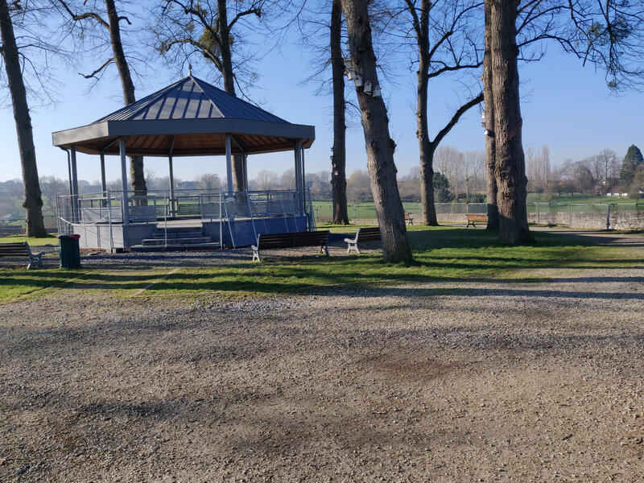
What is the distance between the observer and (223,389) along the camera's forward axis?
182 inches

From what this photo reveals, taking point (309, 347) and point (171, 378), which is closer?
point (171, 378)

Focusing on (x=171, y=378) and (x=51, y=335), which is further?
(x=51, y=335)

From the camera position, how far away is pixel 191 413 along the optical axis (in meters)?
4.11

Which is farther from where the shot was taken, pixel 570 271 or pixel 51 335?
pixel 570 271

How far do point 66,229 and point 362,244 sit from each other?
33.1 feet

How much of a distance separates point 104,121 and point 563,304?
14.3 meters

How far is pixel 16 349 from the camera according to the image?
6.07 metres

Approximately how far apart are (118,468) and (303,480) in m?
1.15

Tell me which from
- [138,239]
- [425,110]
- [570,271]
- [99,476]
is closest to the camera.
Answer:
[99,476]

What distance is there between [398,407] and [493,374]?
114cm

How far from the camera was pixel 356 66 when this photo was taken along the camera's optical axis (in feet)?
37.2

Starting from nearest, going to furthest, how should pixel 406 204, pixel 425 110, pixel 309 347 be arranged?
pixel 309 347 < pixel 425 110 < pixel 406 204

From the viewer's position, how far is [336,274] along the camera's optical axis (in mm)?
10844

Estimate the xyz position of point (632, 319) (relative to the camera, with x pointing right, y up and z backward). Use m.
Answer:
(3.82, -0.96, -6.57)

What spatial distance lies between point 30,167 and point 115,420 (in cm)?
2240

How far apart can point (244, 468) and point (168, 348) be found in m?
2.99

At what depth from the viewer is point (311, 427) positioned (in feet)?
12.5

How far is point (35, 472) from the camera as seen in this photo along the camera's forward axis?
3.25 m

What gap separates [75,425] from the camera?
3918mm

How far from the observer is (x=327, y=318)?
23.7 ft

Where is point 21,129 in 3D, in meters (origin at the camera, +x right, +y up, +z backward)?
(-12.88, 4.81, -22.89)

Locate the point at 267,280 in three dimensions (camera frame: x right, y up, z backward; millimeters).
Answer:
(-1052, -756, -10344)
